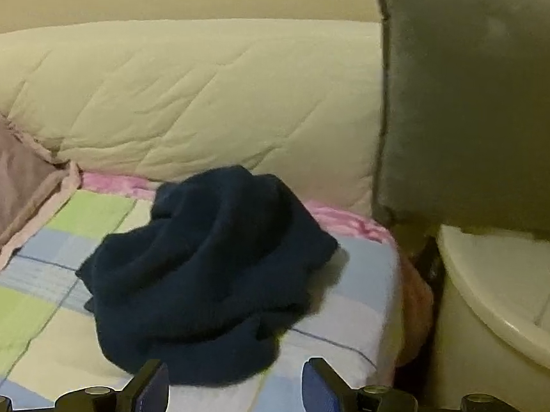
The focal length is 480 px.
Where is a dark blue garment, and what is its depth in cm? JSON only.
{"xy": [197, 289], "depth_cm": 57.3}
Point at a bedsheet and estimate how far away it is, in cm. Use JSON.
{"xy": [23, 343], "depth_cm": 64.1}
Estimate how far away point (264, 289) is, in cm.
58.7
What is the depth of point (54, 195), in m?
0.887
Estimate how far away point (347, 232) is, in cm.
71.7
